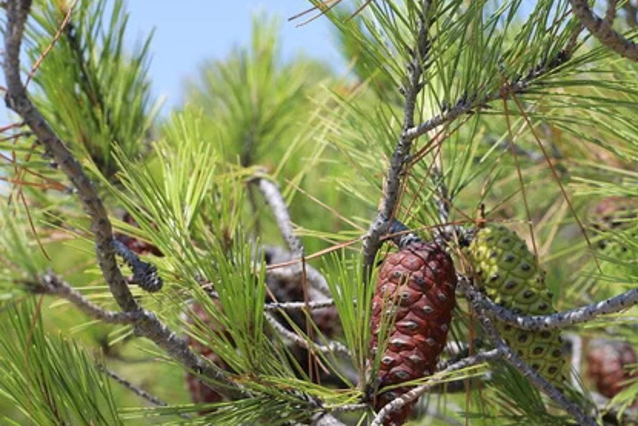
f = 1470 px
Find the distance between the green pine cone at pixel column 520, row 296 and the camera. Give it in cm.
71.3 cm
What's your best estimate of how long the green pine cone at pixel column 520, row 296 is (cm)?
8.6 cm
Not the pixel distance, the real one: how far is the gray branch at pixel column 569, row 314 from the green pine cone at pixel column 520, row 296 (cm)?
4.7 cm
